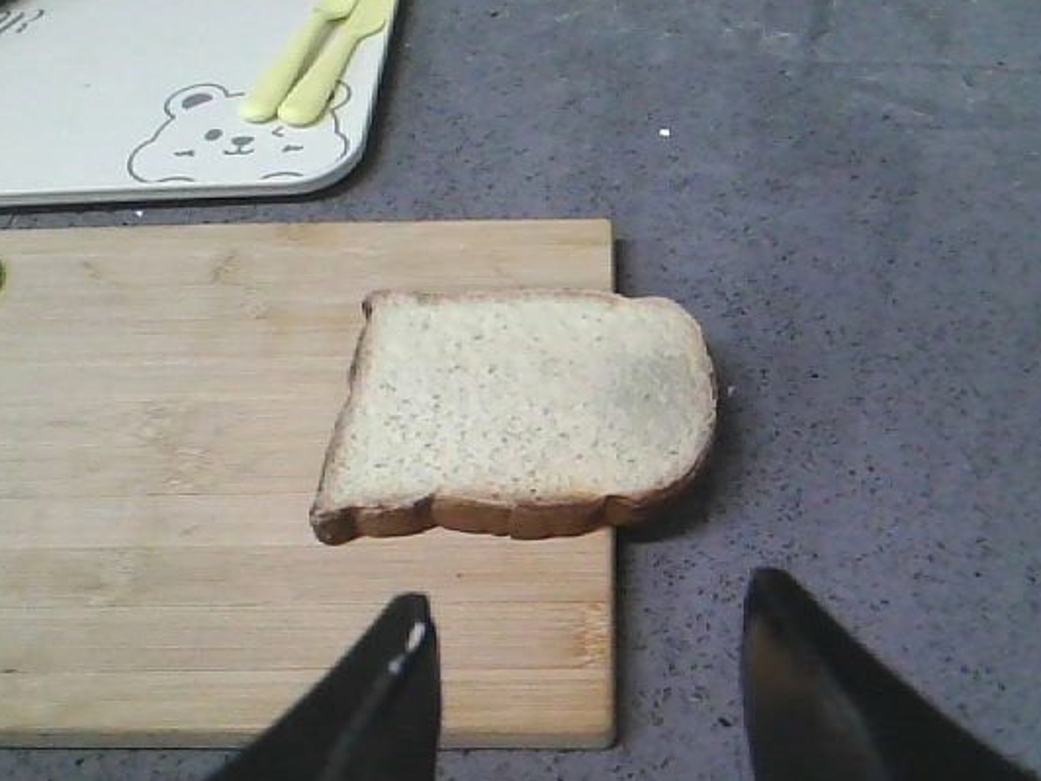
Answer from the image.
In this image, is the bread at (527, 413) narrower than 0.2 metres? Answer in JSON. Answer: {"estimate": true}
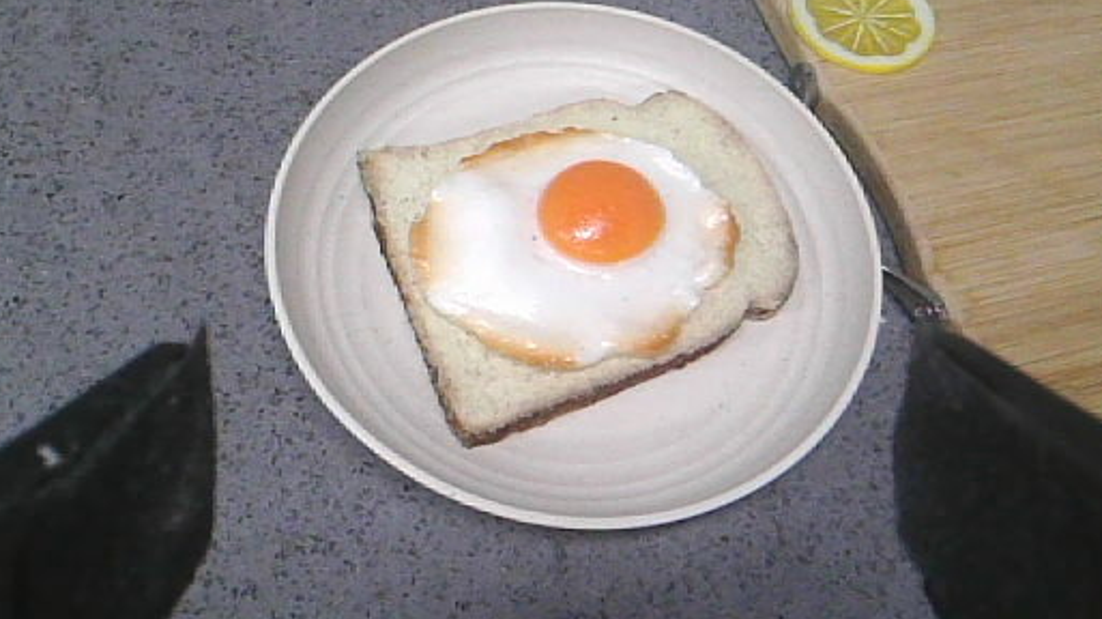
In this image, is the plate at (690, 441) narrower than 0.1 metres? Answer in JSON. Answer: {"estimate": false}
